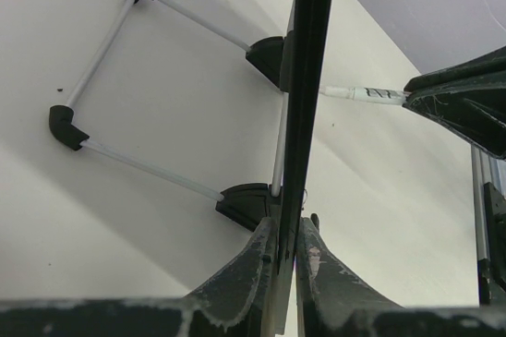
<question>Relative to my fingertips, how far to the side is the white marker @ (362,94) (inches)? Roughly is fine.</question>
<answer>2 inches right</answer>
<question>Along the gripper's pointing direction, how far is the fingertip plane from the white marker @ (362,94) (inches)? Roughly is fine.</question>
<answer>Roughly 6 inches</answer>
